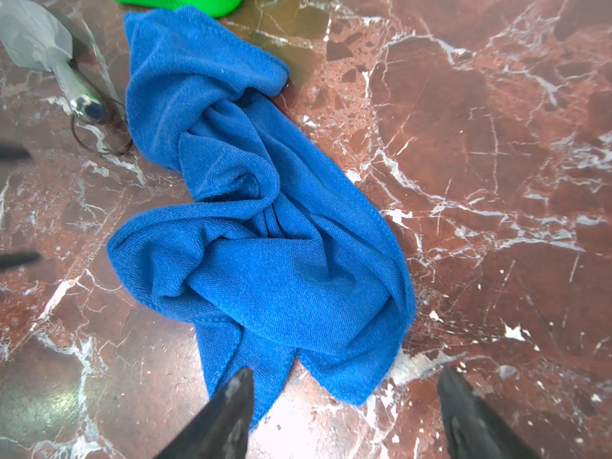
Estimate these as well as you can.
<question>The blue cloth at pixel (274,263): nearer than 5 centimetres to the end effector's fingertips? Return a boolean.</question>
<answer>False</answer>
